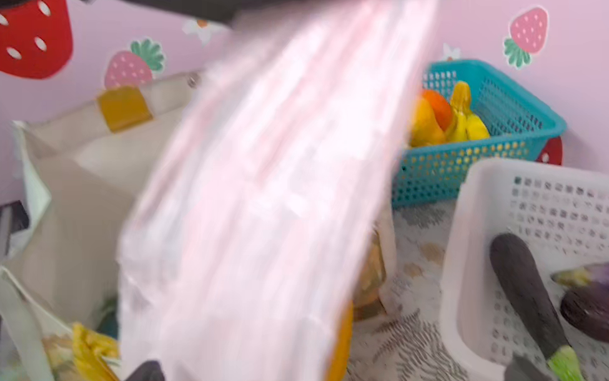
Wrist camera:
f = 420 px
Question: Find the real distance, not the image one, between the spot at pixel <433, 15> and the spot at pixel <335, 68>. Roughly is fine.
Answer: 2 cm

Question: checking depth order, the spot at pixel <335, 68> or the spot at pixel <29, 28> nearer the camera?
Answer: the spot at pixel <335, 68>

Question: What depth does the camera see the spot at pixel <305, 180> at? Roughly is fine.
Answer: 8 cm

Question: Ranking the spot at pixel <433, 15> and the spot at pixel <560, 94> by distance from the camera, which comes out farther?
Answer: the spot at pixel <560, 94>

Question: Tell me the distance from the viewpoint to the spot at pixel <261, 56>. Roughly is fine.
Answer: 9 cm

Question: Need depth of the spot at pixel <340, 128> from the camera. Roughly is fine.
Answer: 8 cm

